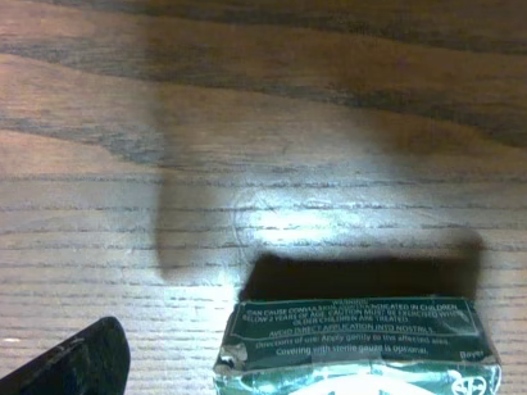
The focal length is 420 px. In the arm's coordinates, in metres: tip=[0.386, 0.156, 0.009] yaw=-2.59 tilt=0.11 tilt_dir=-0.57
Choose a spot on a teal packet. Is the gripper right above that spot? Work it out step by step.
Teal packet: pixel (355, 359)
Spot straight below the gripper: (323, 343)
Offset right in the image ~ 0.006 m
Offset up in the image ~ 0.001 m
Image right, in the arm's axes = (cos(yaw), sin(yaw)) = (cos(-2.59), sin(-2.59)) = (-0.852, -0.524)
Image up, in the arm's axes = (-sin(yaw), cos(yaw)) = (0.524, -0.852)
Move = offset right * image right + offset up * image up = 0.006 * (-0.852, -0.524) + 0.001 * (0.524, -0.852) = (-0.005, -0.004) m
Target = tip + move = (0.386, 0.156) + (-0.005, -0.004) = (0.381, 0.152) m
Distance to move = sqrt((-0.005)**2 + (-0.004)**2) = 0.006 m
Lined up (within 0.02 m)? 0.006 < 0.02, so yes
